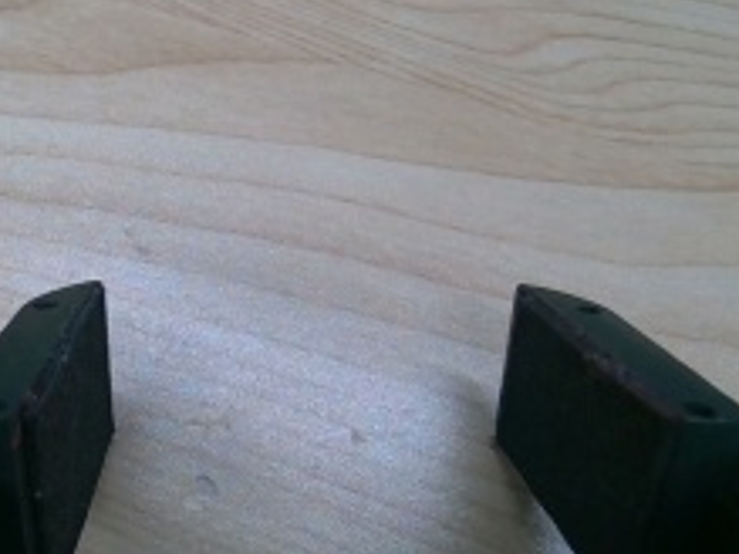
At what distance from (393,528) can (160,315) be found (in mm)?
47

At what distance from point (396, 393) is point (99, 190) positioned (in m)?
0.061

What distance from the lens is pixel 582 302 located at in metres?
0.091

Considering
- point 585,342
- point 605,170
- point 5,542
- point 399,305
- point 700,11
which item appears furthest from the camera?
point 700,11

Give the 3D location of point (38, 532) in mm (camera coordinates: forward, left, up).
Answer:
(61, 29, -23)

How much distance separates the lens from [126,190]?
123 mm

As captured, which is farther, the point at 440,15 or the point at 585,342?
the point at 440,15

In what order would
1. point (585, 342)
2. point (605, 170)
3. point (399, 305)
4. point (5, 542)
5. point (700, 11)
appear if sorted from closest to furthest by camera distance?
point (5, 542)
point (585, 342)
point (399, 305)
point (605, 170)
point (700, 11)

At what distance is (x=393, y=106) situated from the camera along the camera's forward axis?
0.465 ft

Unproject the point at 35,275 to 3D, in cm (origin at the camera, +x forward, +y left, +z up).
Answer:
(11.2, 5.4, 0.0)

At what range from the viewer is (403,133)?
0.455 feet

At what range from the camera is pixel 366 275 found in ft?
0.396

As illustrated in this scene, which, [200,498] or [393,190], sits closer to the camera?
[200,498]

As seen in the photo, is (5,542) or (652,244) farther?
(652,244)

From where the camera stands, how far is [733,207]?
0.139 metres

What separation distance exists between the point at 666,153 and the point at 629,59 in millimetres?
25

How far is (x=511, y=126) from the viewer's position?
0.143 metres

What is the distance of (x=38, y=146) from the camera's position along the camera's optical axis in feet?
0.412

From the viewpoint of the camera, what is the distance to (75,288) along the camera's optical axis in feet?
0.276

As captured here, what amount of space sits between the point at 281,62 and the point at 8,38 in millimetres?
55

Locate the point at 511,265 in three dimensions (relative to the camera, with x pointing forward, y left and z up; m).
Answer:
(0.126, -0.022, 0.002)

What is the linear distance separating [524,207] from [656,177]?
0.084 ft
